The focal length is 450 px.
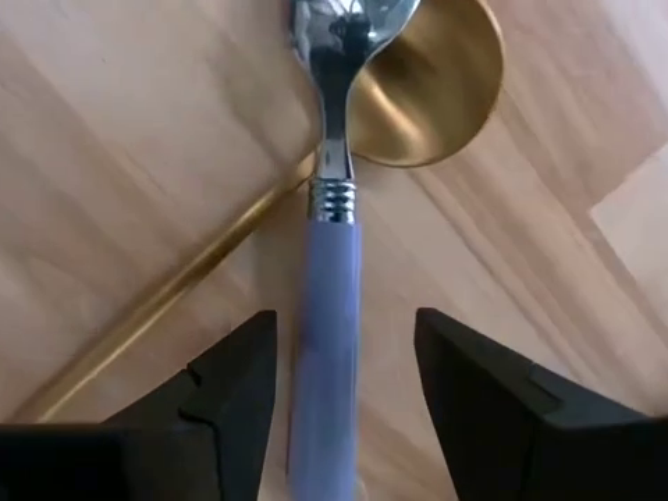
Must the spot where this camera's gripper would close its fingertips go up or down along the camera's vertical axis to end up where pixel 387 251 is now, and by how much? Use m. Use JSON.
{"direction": "up", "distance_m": 0.019}

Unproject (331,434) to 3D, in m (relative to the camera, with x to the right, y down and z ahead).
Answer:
(-0.001, 0.048, 0.117)

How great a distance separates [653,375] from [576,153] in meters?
0.08

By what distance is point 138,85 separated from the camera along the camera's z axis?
10.1cm

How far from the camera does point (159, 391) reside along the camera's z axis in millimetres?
64

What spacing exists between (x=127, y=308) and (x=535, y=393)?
0.304 ft

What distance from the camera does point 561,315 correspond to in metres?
0.14

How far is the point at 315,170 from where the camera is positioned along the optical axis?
0.355 ft

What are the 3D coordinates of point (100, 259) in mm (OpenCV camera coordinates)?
(-57, 2, 107)

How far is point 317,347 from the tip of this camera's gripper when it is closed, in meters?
0.01

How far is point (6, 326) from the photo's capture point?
10.6 cm

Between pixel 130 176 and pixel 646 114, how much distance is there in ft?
0.45

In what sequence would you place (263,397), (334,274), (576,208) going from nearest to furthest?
(263,397) < (334,274) < (576,208)

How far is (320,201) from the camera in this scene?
10.7cm

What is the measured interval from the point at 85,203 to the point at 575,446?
0.349ft

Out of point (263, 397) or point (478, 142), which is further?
point (478, 142)

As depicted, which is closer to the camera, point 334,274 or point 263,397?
point 263,397

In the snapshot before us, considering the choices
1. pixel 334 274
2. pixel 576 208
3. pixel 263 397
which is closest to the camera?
pixel 263 397

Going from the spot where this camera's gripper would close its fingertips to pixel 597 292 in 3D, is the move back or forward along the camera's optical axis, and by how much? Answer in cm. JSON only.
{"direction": "forward", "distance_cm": 2.8}

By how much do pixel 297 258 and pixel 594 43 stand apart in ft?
0.31

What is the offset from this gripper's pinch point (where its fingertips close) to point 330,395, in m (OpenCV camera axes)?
(-0.005, 0.018, 0.005)

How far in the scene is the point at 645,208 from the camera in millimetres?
134

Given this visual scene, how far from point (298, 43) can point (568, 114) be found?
7.4cm

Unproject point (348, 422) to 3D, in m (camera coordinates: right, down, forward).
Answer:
(0.004, 0.045, 0.119)

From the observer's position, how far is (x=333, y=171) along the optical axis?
10.7 cm

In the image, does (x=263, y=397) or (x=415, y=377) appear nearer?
(x=263, y=397)

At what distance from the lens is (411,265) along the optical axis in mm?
124
